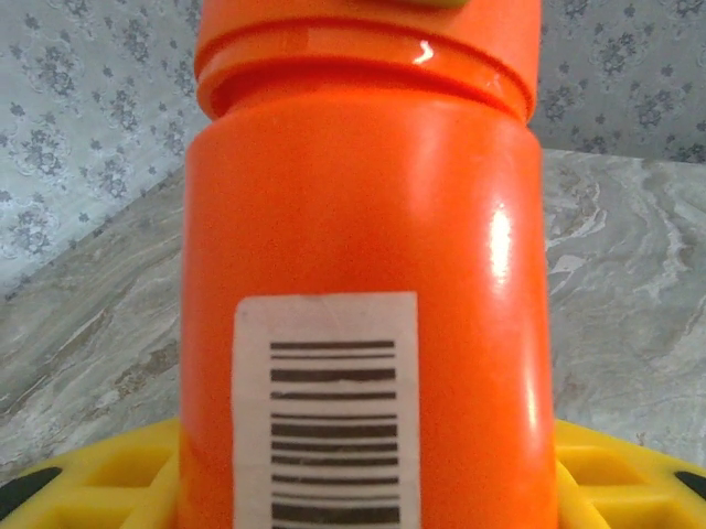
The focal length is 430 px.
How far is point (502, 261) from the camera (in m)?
0.049
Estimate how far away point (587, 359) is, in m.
0.317
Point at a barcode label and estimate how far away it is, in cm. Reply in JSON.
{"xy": [327, 409], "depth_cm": 4.4}
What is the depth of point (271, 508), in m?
0.046
